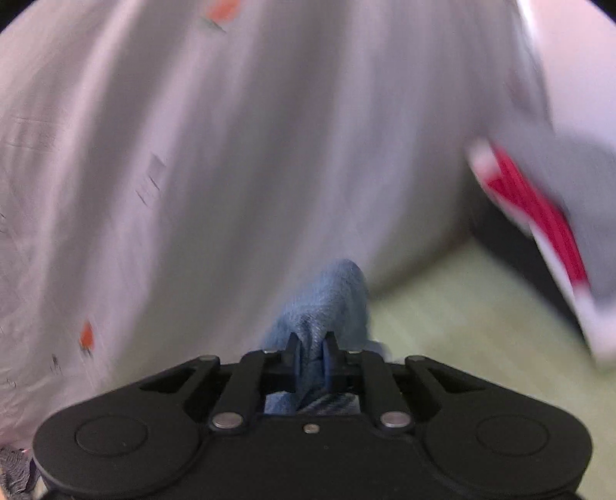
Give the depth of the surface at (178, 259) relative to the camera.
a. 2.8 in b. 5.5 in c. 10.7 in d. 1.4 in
c.
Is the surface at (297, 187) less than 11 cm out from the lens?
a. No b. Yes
a.
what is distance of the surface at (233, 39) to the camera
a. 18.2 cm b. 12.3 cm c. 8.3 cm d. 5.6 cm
a.
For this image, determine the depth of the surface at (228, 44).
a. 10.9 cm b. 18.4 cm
b.
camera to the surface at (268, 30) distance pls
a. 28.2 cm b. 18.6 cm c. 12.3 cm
b.
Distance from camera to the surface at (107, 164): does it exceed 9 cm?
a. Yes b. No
a.
